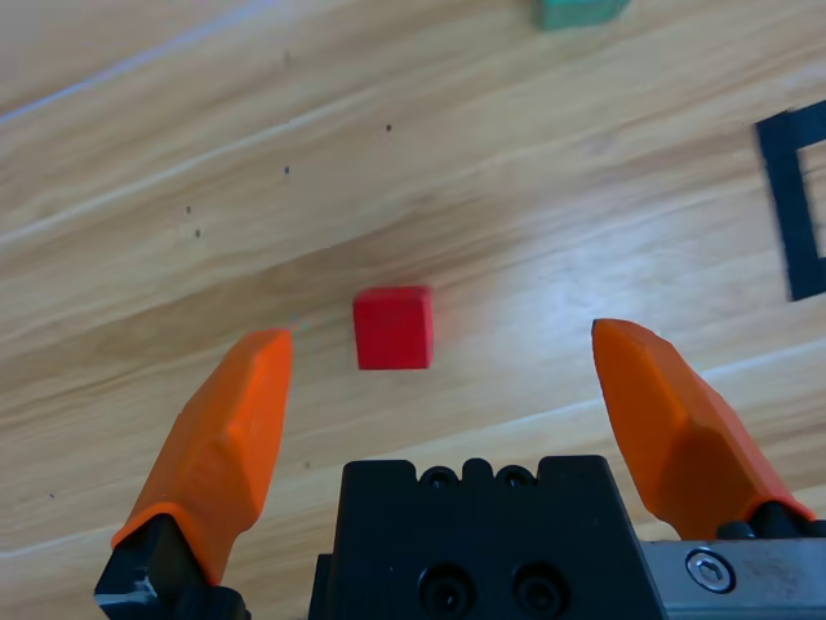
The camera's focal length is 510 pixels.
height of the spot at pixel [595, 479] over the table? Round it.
9 inches.
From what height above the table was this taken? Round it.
12 inches.
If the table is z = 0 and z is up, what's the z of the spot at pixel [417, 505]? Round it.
10 inches.
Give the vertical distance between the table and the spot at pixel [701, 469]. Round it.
9 inches.
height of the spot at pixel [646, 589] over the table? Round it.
10 inches.
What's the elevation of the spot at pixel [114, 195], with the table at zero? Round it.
0 inches.
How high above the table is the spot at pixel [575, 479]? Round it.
9 inches.
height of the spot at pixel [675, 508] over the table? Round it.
8 inches.
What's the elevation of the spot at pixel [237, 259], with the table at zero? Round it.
0 inches.
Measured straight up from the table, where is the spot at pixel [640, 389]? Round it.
8 inches.
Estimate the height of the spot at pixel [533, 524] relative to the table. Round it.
10 inches.
